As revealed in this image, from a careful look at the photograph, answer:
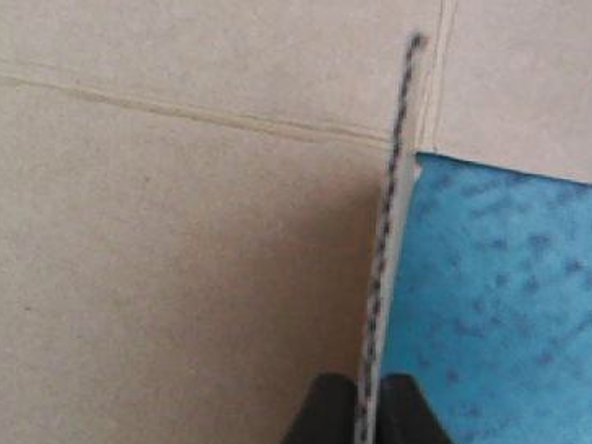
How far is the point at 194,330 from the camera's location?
18.6 centimetres

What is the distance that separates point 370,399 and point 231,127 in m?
0.093

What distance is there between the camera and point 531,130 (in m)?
0.178

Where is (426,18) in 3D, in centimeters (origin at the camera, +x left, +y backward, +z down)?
(-2.9, -17.9, -4.6)

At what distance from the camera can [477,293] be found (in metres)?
0.179

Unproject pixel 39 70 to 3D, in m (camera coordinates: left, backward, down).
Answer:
(0.058, -0.187, -0.034)

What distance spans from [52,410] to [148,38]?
88 mm

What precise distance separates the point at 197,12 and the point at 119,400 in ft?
0.297

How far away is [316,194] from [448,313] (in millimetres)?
40

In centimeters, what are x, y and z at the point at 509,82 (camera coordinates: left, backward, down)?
(-4.8, -17.8, -3.1)

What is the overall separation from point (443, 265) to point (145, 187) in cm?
7.0

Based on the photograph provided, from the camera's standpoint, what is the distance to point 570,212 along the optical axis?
0.580 feet

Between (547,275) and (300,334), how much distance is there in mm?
58

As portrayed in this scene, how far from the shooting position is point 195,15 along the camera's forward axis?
0.603 feet

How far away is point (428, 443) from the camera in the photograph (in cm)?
9.6

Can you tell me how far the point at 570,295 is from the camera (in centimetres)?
17.8

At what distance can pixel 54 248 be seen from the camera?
0.619ft

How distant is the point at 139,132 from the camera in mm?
186
